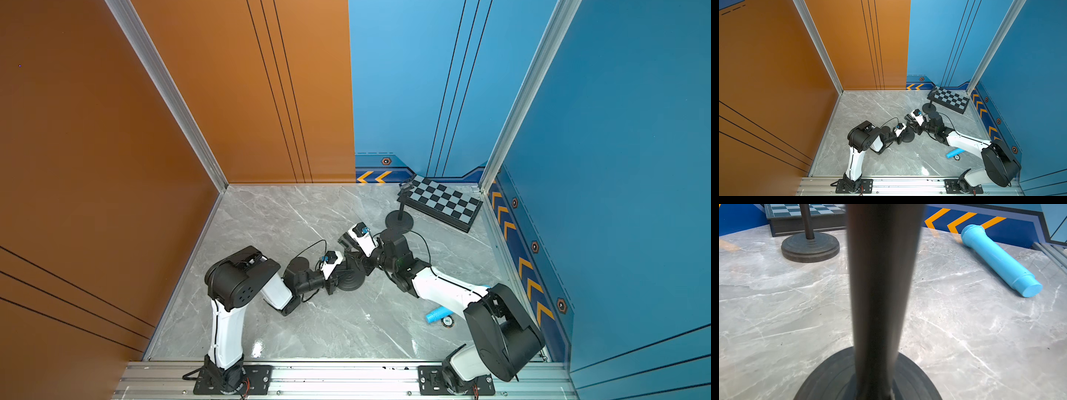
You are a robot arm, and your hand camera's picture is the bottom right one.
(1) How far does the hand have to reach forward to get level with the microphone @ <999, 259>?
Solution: 21.8 centimetres
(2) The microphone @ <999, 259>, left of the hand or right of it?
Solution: right
